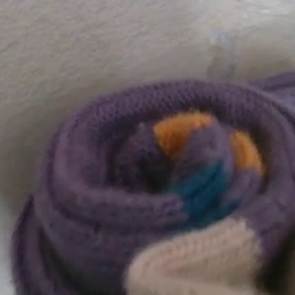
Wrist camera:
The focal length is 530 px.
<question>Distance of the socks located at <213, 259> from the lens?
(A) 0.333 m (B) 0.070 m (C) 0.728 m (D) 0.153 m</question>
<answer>(B) 0.070 m</answer>
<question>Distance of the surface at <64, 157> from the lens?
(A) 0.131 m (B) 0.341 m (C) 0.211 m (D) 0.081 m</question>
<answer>(D) 0.081 m</answer>
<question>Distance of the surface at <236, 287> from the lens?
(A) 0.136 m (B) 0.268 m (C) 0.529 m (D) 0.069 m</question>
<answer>(D) 0.069 m</answer>
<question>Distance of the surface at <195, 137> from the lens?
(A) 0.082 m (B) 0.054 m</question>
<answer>(A) 0.082 m</answer>
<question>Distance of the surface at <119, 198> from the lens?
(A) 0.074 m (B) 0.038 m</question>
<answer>(A) 0.074 m</answer>
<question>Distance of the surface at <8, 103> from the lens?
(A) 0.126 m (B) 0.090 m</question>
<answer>(B) 0.090 m</answer>
